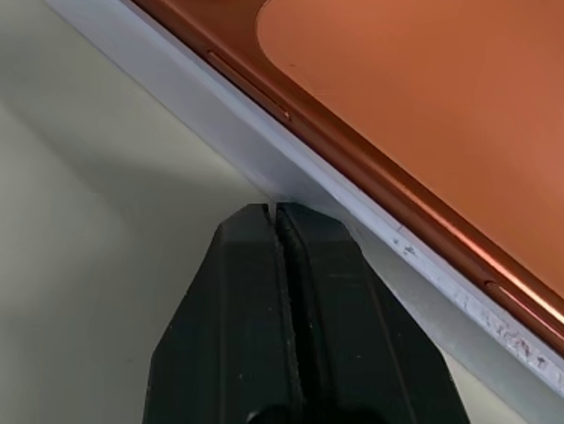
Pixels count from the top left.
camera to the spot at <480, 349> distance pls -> 9.5 cm
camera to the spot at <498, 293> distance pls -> 8.7 cm
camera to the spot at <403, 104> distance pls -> 9.0 cm
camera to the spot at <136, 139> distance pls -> 10.9 cm
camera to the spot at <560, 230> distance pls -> 9.0 cm
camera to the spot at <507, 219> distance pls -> 8.8 cm
